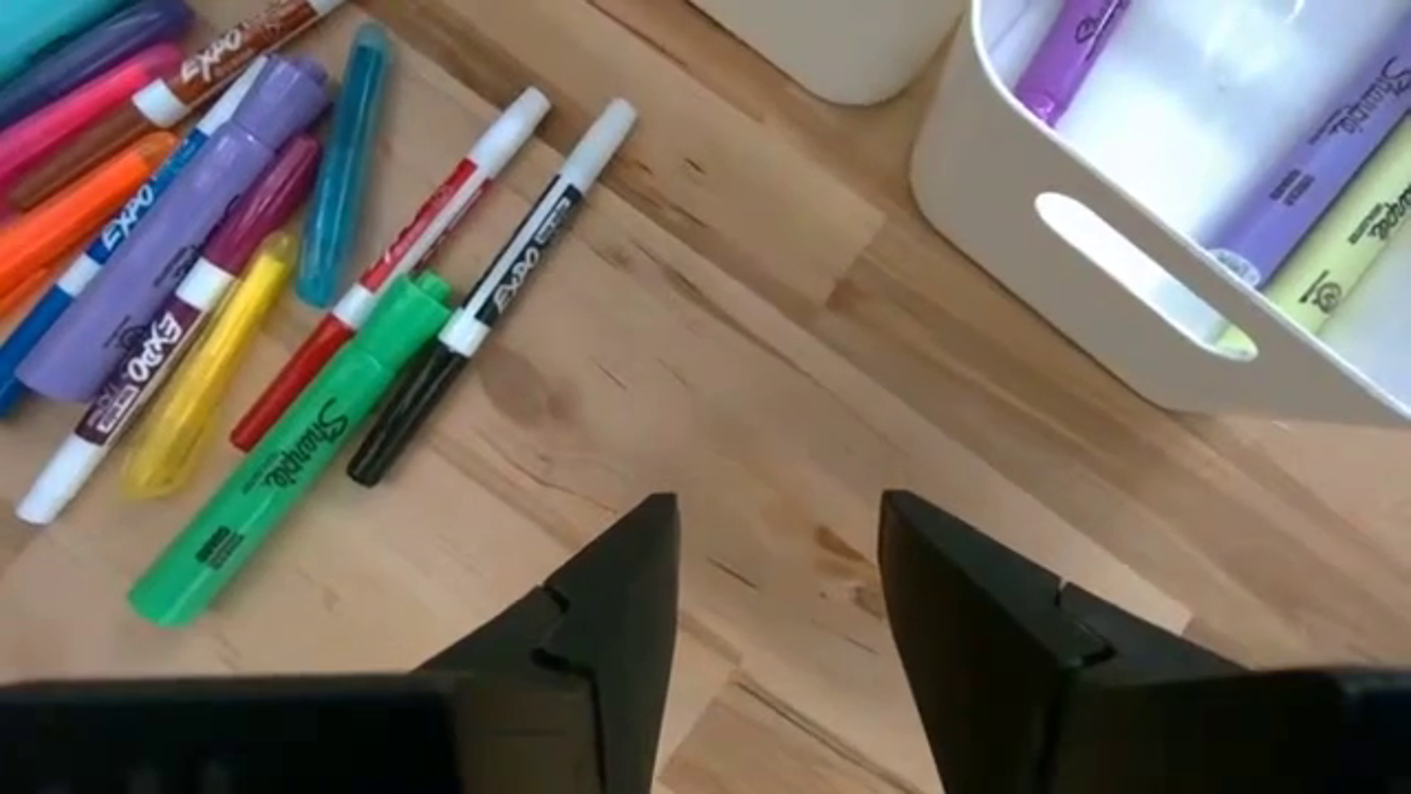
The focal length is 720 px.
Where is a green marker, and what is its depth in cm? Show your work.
Location: (243, 514)
Edge pixels: (152, 618), (443, 281)
Span in the image = √((443 - 152)² + (618 - 281)²) = 445 px
Actual span ≈ 12.1 cm
Distance from the camera = focal length × actual span / span in the image = 720 × 12.1 / 445 = 19.6 cm
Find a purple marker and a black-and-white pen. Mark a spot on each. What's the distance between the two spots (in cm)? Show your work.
Purple marker: at (100, 327), depth ≈ 20.1 cm
Black-and-white pen: at (424, 387), depth ≈ 20.7 cm
Offset in the image plane ≈ 9.1 cm
Depth offset = 20.7 - 20.1 = 0.6 cm
Straight-line distance = √(offset in the image plane² + depth offset²) = √(9.1² + 0.6²) = 9.1 cm
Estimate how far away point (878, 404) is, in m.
0.215
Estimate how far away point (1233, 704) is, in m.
0.042
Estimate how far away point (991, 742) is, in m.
0.073
